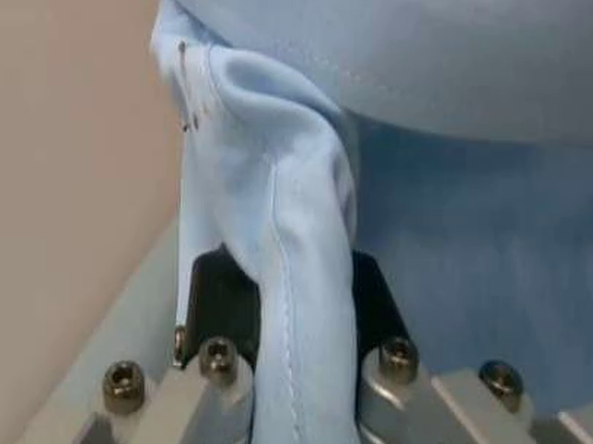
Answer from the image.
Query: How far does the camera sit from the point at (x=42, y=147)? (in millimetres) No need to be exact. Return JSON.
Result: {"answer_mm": 578}
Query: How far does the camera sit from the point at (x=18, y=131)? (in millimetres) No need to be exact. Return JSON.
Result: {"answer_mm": 560}
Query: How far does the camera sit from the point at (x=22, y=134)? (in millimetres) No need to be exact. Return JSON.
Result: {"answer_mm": 562}
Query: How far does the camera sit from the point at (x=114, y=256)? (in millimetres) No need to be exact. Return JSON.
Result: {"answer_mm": 664}
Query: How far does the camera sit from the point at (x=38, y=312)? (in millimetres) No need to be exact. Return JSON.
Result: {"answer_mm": 562}
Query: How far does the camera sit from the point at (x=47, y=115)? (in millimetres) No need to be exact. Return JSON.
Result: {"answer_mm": 589}
